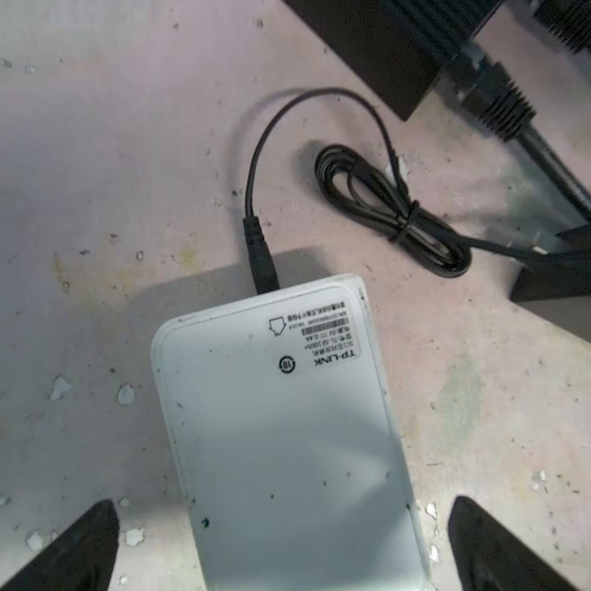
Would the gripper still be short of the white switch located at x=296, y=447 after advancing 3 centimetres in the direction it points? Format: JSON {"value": false}
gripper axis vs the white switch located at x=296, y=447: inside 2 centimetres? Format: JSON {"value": true}
